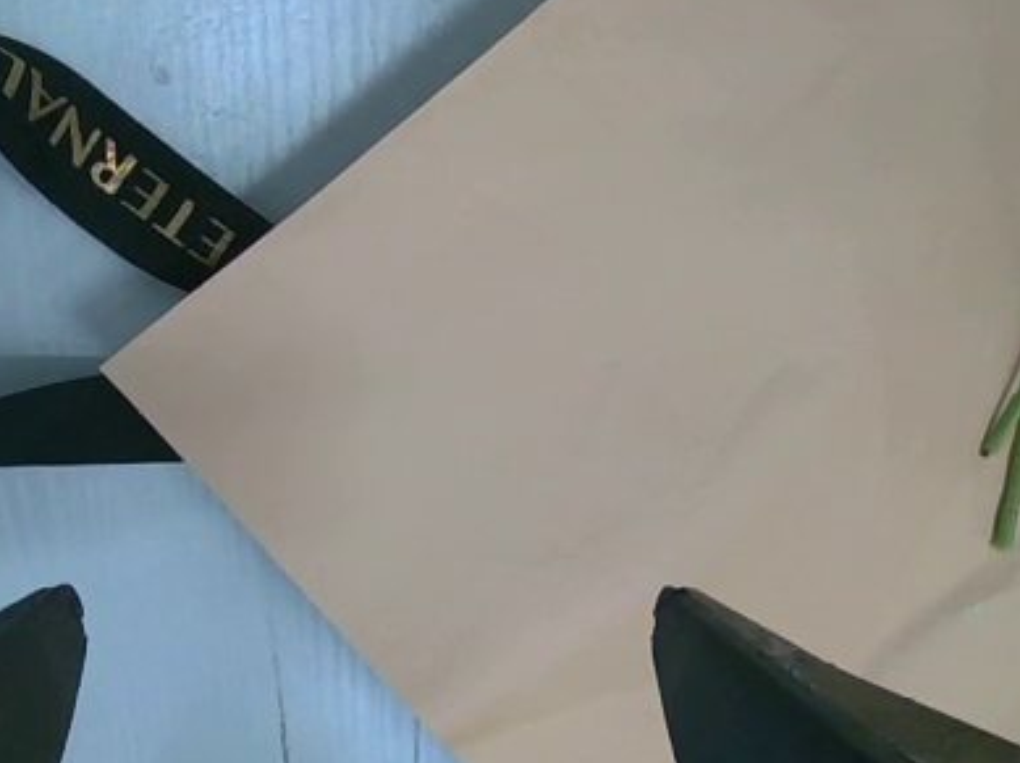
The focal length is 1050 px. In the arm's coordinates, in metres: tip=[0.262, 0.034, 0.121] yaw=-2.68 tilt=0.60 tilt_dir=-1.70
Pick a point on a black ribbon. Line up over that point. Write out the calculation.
Black ribbon: at (87, 156)
Spot straight below the gripper: (213, 411)
Error right in the picture ≈ -0.020 m
Error up in the picture ≈ 0.055 m
Picture right, in the arm's axes = (cos(yaw), sin(yaw)) = (cos(-2.68), sin(-2.68)) = (-0.895, -0.445)
Picture up, in the arm's axes = (-sin(yaw), cos(yaw)) = (0.445, -0.895)
Move = error right · picture right + error up · picture up = -0.020 · (-0.895, -0.445) + 0.055 · (0.445, -0.895) = (0.042, -0.040) m
Target = tip + move = (0.262, 0.034) + (0.042, -0.040) = (0.304, -0.006) m
Length of the move = √(0.042² + (-0.040)²) = 0.058 m
Lined up already (within 0.02 m)? 0.058 ≥ 0.02, so no
